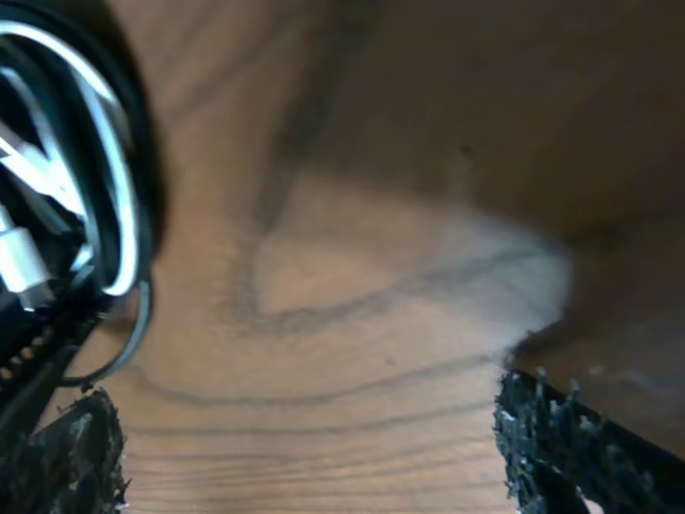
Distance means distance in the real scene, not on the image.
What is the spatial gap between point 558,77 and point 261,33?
6.1 cm

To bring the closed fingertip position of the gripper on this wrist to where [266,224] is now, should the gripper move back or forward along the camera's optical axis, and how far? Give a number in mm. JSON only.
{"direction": "forward", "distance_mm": 28}

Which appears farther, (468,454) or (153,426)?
(153,426)

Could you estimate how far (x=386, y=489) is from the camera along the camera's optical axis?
141 mm

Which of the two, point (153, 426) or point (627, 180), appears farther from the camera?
point (153, 426)

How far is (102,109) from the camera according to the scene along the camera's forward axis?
108 millimetres

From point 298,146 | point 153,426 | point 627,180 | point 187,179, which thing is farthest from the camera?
point 153,426

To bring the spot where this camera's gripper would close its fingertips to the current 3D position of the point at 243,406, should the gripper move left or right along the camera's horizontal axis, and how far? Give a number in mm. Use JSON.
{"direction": "left", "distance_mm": 26}

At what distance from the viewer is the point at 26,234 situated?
12.6 centimetres

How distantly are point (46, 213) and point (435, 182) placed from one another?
0.402 feet

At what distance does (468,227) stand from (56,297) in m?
0.121

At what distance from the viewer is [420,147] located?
0.304ft

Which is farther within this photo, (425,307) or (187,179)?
(187,179)

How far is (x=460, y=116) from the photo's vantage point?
0.087 metres

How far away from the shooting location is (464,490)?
12.4cm

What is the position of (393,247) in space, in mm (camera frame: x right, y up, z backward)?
(11, 2, -105)

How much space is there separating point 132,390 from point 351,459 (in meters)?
0.125

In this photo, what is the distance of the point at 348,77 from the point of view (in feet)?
0.309

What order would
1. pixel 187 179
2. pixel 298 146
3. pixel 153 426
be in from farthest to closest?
pixel 153 426 > pixel 187 179 > pixel 298 146

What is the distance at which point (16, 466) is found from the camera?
0.205ft

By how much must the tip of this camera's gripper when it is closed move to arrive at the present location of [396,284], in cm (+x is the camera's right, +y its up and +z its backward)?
(2.2, 2.8, -1.4)

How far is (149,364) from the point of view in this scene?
0.631ft

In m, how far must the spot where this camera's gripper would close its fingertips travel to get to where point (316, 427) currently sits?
0.056

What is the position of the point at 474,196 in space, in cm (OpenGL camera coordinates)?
(2.5, 1.2, -9.1)

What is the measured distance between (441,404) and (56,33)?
13.2cm

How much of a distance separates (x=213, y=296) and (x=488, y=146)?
9.8 cm

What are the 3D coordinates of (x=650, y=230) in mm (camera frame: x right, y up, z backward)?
(49, 4, -79)
